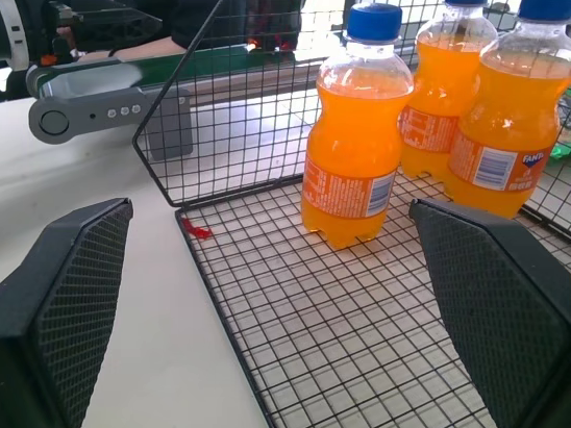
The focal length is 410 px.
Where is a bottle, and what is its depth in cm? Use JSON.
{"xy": [364, 83], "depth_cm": 23.9}
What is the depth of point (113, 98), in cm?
35.8
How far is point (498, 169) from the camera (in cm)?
28.8
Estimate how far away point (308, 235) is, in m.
0.316
